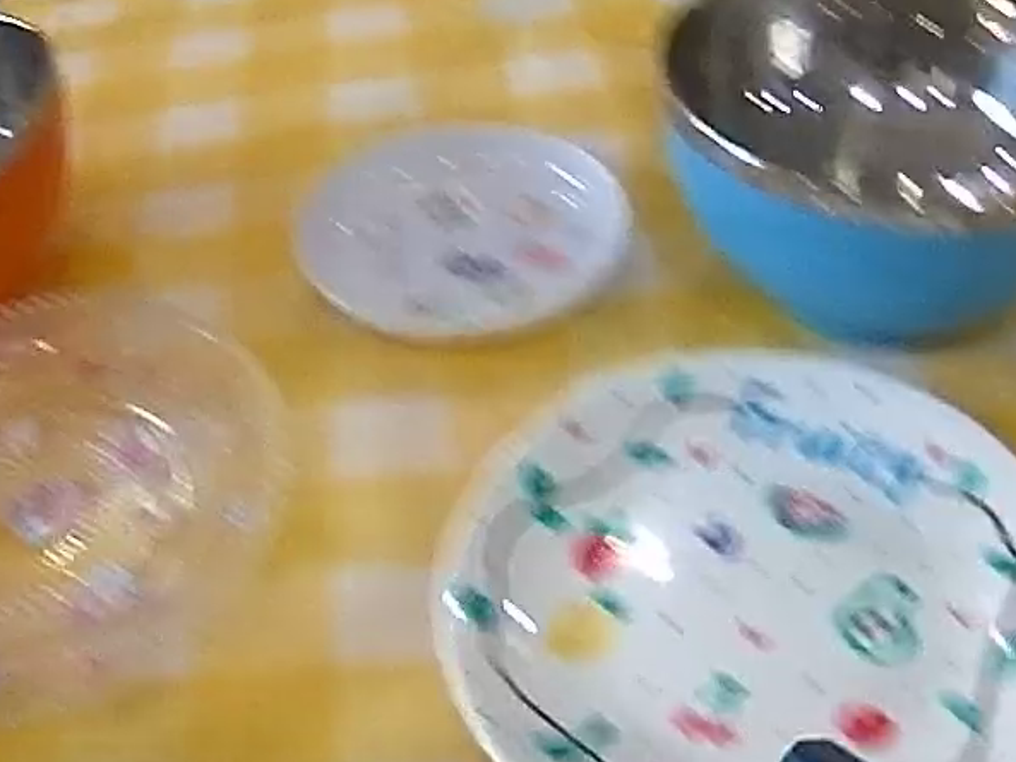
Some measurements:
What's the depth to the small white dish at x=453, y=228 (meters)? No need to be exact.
0.39 meters
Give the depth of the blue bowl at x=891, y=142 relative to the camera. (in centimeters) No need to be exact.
33 centimeters
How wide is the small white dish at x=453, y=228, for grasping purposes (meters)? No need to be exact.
0.10 meters
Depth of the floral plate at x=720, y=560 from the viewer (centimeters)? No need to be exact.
29 centimeters
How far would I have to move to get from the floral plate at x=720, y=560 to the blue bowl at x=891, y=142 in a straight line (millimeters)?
139 millimeters
